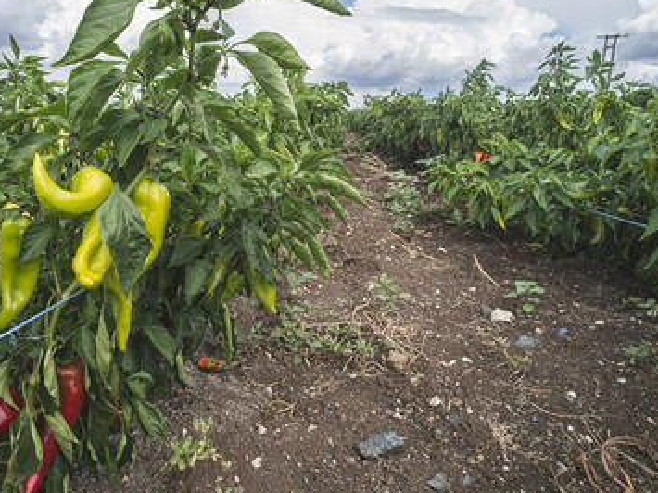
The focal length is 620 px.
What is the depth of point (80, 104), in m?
0.581
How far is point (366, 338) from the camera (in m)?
1.283
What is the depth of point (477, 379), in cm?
117.1
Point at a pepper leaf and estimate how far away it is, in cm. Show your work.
Pixel: (125, 236)
Endpoints: (113, 188), (132, 286)
Size in pixels = √((132 - 113)² + (286 - 188)²) = 100 px
True size ≈ 9.2 cm
Distance from the camera = focal length × true size / size in pixels = 620 × 9.2 / 100 = 57.0 cm
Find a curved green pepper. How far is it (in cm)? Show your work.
Pixel: (15, 271)
Endpoints: (10, 323), (17, 217)
Size in pixels = √((17 - 10)² + (323 - 217)²) = 106 px
True size ≈ 11.6 cm
Distance from the camera = focal length × true size / size in pixels = 620 × 11.6 / 106 = 67.8 cm
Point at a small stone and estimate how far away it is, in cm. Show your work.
Pixel: (380, 445)
Endpoints: (360, 451), (403, 440)
Size in pixels = √((403 - 360)² + (451 - 440)²) = 44 px
True size ≈ 7.1 cm
Distance from the camera = focal length × true size / size in pixels = 620 × 7.1 / 44 = 100.0 cm
